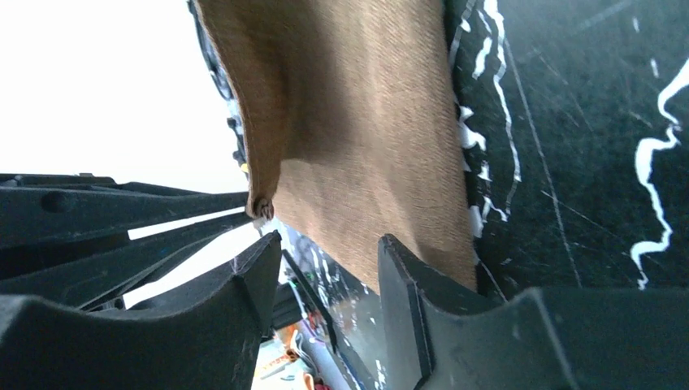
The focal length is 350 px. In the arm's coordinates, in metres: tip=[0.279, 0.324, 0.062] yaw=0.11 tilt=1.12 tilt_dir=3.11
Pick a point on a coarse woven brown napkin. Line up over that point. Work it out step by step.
Coarse woven brown napkin: at (335, 62)
Where the gripper would land: (400, 212)
Error right in the image ~ -0.062 m
Error up in the image ~ 0.047 m
Image right, in the arm's axes = (cos(yaw), sin(yaw)) = (cos(0.11), sin(0.11)) = (0.994, 0.110)
Image up, in the arm's axes = (-sin(yaw), cos(yaw)) = (-0.110, 0.994)
Move = error right * image right + error up * image up = -0.062 * (0.994, 0.110) + 0.047 * (-0.110, 0.994) = (-0.067, 0.040) m
Goal = tip + move = (0.279, 0.324) + (-0.067, 0.040) = (0.212, 0.364) m
Distance to move = sqrt((-0.067)**2 + 0.040**2) = 0.078 m
Lined up before the move (within 0.02 m)? 0.078 >= 0.02, so no
